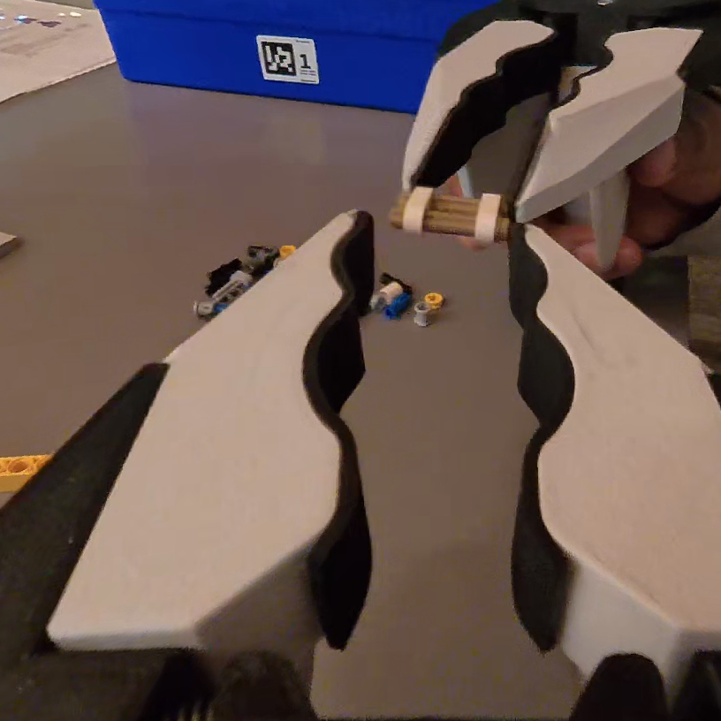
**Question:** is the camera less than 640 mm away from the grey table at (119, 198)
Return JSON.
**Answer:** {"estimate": true}

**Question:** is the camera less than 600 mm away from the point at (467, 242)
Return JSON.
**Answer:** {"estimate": true}

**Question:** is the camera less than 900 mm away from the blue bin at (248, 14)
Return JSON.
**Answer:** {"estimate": true}

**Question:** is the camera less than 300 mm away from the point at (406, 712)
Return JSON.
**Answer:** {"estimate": true}

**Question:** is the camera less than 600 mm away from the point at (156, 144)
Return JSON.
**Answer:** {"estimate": true}

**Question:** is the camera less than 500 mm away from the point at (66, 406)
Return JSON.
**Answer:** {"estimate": true}

